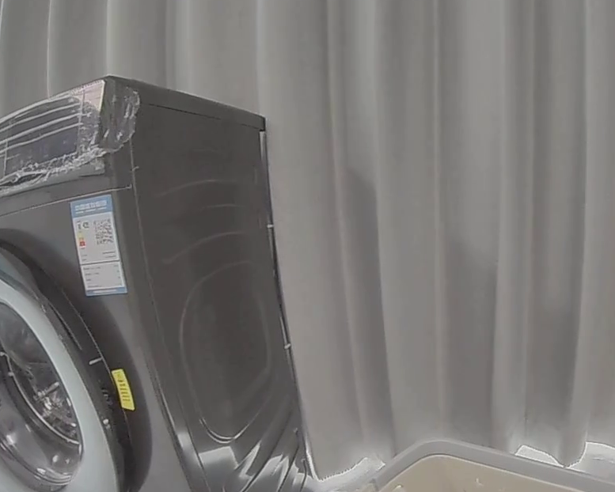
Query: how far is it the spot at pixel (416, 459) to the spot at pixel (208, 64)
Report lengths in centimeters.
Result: 86.9 centimetres
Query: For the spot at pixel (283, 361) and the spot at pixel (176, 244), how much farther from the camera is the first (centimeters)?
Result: 28.4 centimetres
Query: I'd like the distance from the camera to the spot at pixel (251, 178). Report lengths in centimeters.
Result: 78.7 centimetres
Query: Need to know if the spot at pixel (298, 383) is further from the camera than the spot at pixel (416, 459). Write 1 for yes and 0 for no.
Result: 1
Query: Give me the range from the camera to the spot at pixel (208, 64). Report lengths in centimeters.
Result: 91.4 centimetres
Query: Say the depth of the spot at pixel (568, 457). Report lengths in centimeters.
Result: 73.8 centimetres
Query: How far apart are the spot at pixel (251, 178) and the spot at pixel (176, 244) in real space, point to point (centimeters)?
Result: 25.2 centimetres
